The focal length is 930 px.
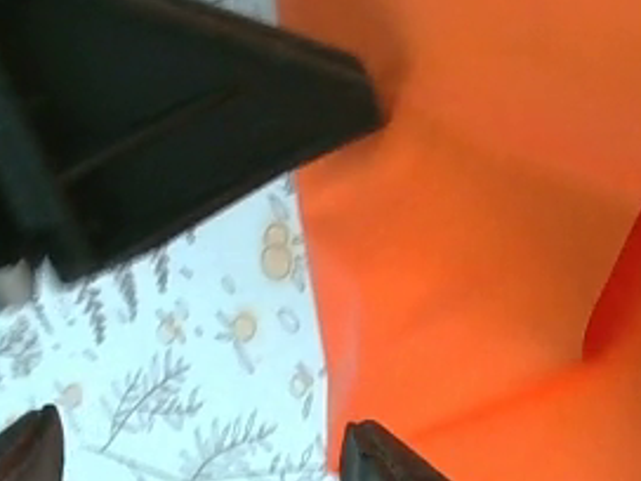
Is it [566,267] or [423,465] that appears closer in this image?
[423,465]

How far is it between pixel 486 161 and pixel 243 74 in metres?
0.06

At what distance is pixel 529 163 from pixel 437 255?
0.03 meters

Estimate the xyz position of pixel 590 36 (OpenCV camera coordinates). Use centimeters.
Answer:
(5.9, -4.4, 21.6)

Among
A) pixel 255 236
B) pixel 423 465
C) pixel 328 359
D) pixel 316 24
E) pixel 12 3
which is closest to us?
pixel 423 465

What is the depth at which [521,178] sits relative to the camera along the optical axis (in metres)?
0.22

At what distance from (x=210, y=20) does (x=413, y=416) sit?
0.11 meters

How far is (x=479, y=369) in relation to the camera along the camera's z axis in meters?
0.23

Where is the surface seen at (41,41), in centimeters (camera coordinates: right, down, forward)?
(-5.7, -4.0, 18.7)

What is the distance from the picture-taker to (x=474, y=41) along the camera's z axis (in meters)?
0.22

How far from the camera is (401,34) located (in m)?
0.23

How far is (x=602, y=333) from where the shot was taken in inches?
8.75

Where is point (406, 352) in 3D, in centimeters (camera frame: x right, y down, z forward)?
(2.2, 2.9, 24.2)

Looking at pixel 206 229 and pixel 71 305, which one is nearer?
pixel 206 229

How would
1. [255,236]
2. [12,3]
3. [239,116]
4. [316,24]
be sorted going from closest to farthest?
[12,3], [239,116], [316,24], [255,236]

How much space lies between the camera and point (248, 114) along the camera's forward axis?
0.21m

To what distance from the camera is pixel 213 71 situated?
0.20 meters

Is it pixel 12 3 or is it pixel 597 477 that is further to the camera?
pixel 597 477

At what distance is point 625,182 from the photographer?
0.698ft

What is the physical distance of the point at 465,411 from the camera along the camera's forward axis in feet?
0.78

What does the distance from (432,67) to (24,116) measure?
0.10 m

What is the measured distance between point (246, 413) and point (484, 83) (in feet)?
0.41

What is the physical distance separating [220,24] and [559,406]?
11.9cm
